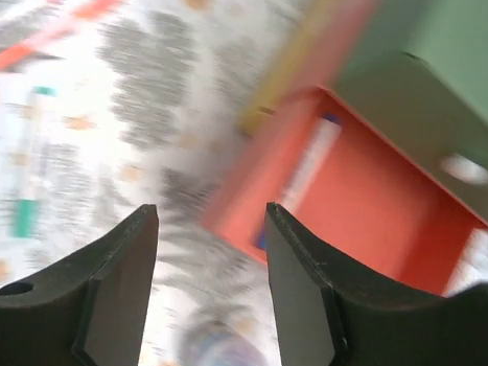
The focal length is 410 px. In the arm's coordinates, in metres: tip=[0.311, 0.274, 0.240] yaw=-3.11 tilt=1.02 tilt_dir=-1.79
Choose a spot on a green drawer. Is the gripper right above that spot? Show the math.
Green drawer: pixel (403, 98)
Spot straight below the gripper: (116, 206)
Error right in the picture ≈ 0.126 m
Error up in the picture ≈ 0.060 m
Picture right, in the arm's axes = (cos(yaw), sin(yaw)) = (cos(-3.11), sin(-3.11)) = (-1.000, -0.032)
Picture up, in the arm's axes = (-sin(yaw), cos(yaw)) = (0.032, -1.000)
Move = error right × picture right + error up × picture up = 0.126 × (-1.000, -0.032) + 0.060 × (0.032, -1.000) = (-0.124, -0.064) m
Target = tip + move = (0.311, 0.274) + (-0.124, -0.064) = (0.187, 0.210) m
Distance to move = √((-0.124)² + (-0.064)²) = 0.140 m
Lined up (within 0.02 m)? 0.140 ≥ 0.02, so no
